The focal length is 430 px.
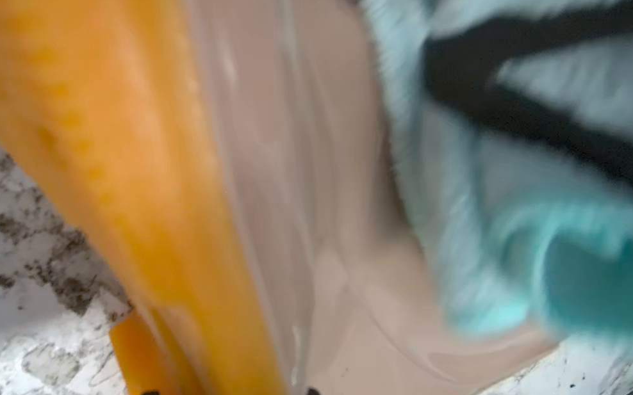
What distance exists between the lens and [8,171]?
0.090 meters

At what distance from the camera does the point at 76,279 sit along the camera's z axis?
0.107 meters

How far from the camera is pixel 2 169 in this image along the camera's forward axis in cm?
8.9

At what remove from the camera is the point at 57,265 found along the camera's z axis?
10.3 centimetres

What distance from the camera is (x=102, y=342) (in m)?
0.117

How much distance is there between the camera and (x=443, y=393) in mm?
229

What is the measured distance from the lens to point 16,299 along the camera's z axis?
0.099 m

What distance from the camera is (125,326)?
115 millimetres
